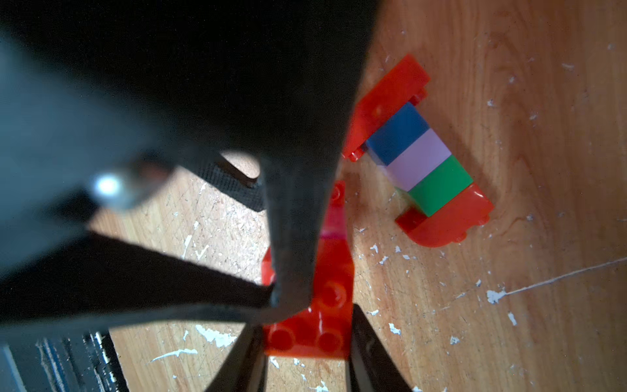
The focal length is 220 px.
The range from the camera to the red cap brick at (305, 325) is 0.075 meters.
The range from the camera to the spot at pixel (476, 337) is 0.169 meters.
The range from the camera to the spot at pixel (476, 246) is 0.162 meters.
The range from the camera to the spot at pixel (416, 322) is 0.175 meters.
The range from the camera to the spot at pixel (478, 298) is 0.166 meters.
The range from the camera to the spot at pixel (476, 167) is 0.155 meters.
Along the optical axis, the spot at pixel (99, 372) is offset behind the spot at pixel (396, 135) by 0.101 meters.
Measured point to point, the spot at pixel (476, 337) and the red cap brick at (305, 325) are 0.174 meters apart.
